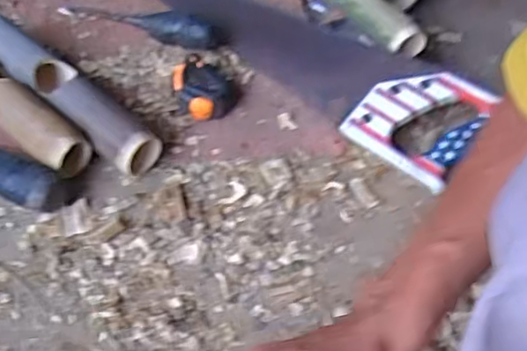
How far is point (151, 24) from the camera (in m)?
0.746
